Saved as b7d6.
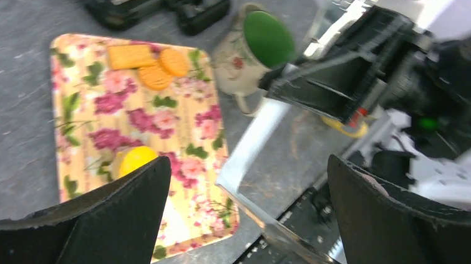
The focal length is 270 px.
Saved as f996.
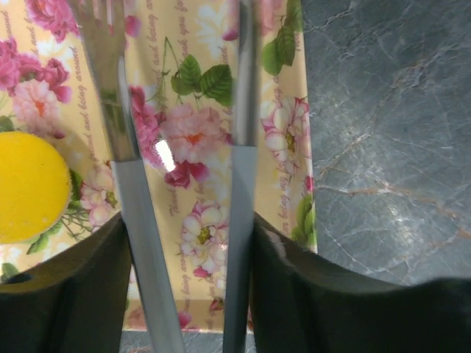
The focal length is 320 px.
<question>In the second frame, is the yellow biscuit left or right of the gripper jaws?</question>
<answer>Left</answer>
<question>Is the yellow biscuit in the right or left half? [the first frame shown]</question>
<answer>Left</answer>
